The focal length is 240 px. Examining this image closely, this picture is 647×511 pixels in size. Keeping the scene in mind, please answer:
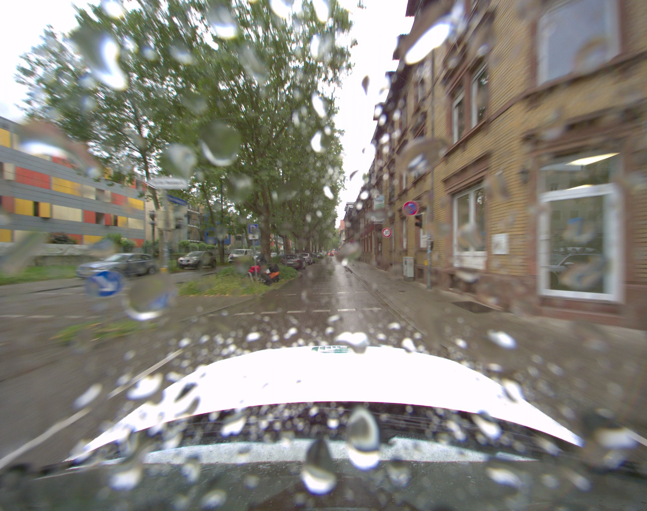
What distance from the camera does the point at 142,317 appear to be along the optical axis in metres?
5.76

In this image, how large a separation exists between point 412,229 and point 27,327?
1324 cm

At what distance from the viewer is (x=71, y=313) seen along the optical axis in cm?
507

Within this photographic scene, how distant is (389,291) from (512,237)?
4839 millimetres

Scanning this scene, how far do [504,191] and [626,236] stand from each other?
7.24 ft

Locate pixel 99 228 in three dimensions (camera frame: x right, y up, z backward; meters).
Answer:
(-27.12, 2.98, -28.78)

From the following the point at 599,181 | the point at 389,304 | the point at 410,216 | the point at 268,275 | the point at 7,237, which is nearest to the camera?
the point at 599,181

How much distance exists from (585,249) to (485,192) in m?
2.35

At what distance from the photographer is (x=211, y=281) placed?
10.9 meters

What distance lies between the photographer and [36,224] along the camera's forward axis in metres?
22.5

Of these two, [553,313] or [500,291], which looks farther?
[500,291]

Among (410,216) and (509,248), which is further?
(410,216)

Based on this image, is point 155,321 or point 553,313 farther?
point 155,321

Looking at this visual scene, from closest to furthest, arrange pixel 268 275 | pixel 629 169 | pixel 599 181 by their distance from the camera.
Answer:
pixel 629 169 < pixel 599 181 < pixel 268 275

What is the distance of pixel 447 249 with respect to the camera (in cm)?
872

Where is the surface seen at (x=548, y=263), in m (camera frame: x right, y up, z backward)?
(4.92, -0.20, -5.41)

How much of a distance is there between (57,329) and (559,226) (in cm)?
1080

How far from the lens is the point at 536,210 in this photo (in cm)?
537

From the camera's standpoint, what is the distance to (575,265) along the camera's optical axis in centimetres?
517

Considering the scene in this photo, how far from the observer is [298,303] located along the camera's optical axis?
25.8ft

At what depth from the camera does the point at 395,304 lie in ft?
24.3

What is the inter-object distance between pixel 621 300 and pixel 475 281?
2.82m

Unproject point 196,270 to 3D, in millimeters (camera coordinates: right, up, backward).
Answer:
(-3425, -412, -6293)
